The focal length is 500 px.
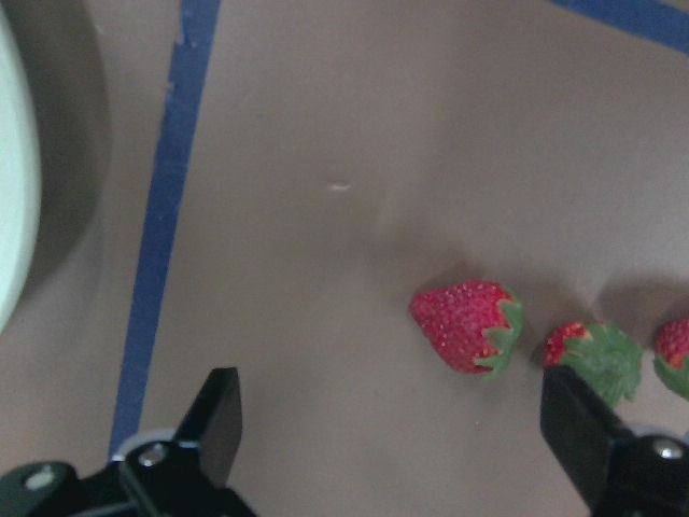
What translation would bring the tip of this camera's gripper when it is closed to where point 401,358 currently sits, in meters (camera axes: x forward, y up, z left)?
(0.032, 0.000, -0.007)

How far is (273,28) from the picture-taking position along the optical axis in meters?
0.137

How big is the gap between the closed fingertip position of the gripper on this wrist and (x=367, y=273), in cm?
3.7

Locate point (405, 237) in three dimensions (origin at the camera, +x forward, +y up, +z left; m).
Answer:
(0.169, 0.007, -0.017)

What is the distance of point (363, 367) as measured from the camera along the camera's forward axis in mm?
192

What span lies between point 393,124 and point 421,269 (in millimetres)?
51

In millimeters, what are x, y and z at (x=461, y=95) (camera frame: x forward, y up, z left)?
(149, 48, -32)

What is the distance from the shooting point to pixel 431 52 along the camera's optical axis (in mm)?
143

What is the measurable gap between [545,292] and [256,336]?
0.347ft

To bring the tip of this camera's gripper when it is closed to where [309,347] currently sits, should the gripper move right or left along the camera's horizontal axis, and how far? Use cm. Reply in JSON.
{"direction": "left", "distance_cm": 2.8}

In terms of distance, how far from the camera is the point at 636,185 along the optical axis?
0.167 metres

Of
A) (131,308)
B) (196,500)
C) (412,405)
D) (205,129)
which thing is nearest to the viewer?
(196,500)

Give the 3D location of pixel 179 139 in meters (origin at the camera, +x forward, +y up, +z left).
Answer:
(0.148, 0.035, 0.051)

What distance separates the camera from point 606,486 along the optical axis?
3.67 inches

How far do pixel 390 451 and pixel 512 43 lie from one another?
0.162 meters

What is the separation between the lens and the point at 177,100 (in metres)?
0.143

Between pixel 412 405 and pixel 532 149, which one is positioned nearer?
pixel 532 149

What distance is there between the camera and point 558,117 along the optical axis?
0.506 feet

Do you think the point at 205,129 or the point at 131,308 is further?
the point at 131,308

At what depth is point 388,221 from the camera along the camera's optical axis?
0.543ft

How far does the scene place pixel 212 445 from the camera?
0.118 m

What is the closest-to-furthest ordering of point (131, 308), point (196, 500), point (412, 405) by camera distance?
point (196, 500) < point (131, 308) < point (412, 405)

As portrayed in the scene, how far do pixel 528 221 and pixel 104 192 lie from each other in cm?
13.5

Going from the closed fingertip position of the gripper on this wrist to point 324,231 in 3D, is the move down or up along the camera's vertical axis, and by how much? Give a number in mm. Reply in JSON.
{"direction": "up", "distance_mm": 47}

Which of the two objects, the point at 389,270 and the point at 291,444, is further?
the point at 291,444

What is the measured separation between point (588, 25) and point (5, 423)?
0.795 ft

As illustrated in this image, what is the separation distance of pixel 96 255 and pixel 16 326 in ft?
0.137
